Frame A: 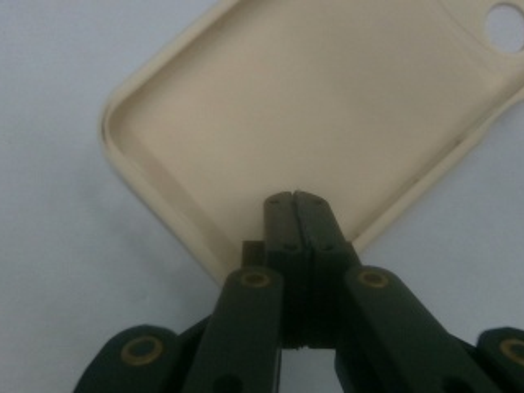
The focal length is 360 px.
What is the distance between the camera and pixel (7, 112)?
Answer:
4.2 inches
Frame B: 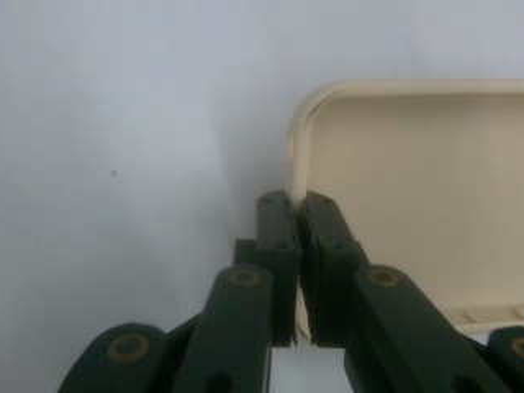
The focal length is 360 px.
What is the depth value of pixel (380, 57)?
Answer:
5.8 inches
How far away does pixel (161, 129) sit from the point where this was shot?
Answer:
5.0 inches
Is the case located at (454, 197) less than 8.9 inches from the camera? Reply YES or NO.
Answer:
YES
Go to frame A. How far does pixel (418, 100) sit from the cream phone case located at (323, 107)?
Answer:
1.3 inches
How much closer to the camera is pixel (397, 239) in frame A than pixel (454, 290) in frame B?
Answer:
1.2 inches
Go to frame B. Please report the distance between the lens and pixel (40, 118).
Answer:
4.6 inches
